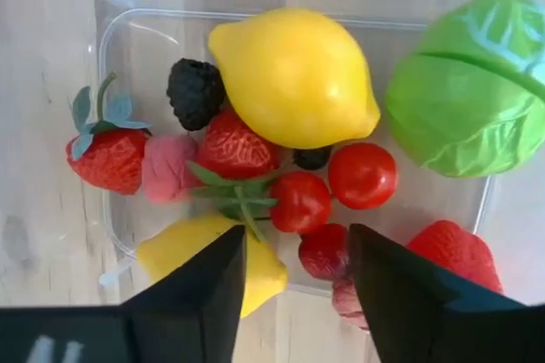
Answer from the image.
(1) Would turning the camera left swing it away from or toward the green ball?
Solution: Away from
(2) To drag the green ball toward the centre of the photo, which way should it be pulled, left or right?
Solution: Left
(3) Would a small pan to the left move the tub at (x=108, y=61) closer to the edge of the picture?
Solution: No
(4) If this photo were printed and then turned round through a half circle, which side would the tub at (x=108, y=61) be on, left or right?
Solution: Right
